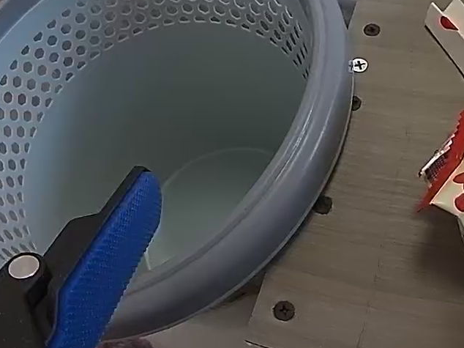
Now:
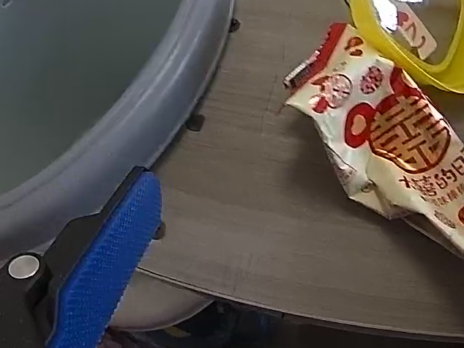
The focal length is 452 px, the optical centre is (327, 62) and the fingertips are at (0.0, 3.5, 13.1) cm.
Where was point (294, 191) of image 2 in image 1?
[424, 274]
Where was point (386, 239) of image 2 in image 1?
out of view
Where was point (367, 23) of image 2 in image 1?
out of view
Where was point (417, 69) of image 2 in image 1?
out of view
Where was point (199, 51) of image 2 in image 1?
[328, 134]
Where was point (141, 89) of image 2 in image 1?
[279, 170]
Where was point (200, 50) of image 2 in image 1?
[329, 133]
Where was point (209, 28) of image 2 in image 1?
[336, 110]
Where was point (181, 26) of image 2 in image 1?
[311, 107]
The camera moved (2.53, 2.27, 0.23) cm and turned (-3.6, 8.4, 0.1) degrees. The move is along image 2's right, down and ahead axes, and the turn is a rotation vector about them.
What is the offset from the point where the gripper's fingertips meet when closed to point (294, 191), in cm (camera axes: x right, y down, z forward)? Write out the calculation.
Same point in image 1: (424, 274)
Lens distortion: too large to triangulate
Depth by eye ≈ 16.2 cm
Right of the camera ≈ -1.2 cm
Down from the camera ≈ 4.8 cm
From the fingertips = (right, down, depth) − fingertips = (-1.2, 4.8, 16.2) − (0.0, 3.5, 13.1) = (-1.2, 1.3, 3.1) cm
Between the fingers? no
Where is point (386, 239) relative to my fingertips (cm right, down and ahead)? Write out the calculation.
Same point in image 1: out of view, so can't triangulate
Depth by eye ≈ 15.1 cm
Right of the camera ≈ 2.1 cm
Down from the camera ≈ 6.3 cm
From the fingertips = (right, down, depth) − fingertips = (2.1, 6.3, 15.1) − (0.0, 3.5, 13.1) = (2.1, 2.8, 2.0) cm
Between the fingers? no
